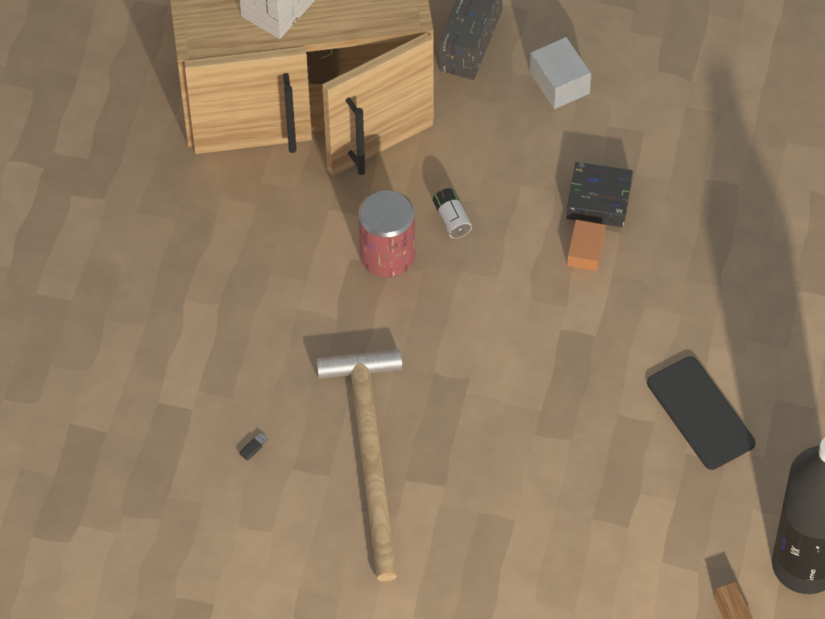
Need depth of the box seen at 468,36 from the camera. 430 centimetres
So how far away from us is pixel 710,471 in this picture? 403 centimetres
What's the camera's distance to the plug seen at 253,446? 405 centimetres
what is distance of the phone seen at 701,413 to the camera 407 centimetres
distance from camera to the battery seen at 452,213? 420 centimetres
